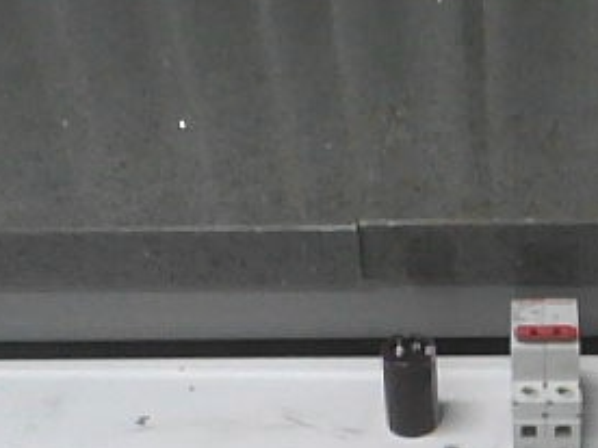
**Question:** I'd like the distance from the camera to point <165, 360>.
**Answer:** 666 mm.

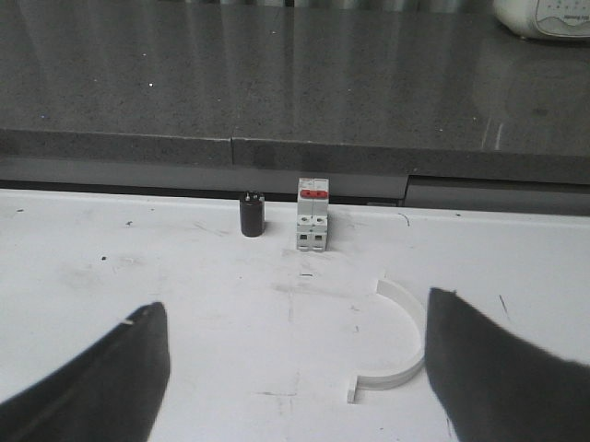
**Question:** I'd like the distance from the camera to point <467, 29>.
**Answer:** 920 mm.

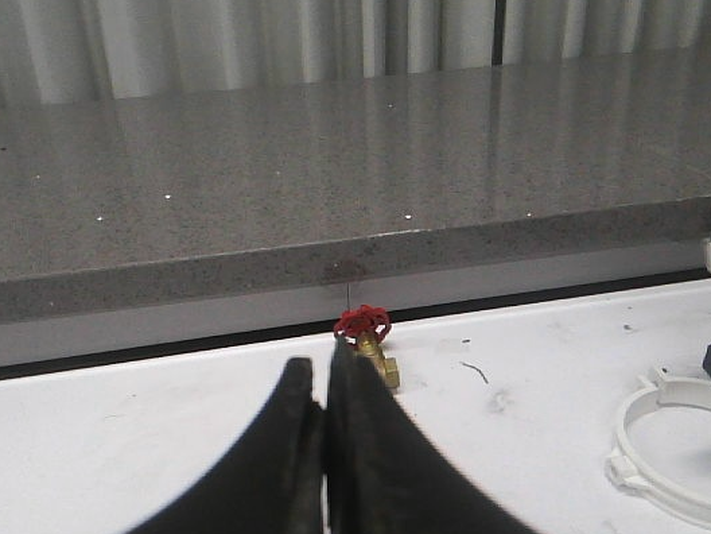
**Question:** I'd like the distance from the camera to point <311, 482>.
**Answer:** 85 mm.

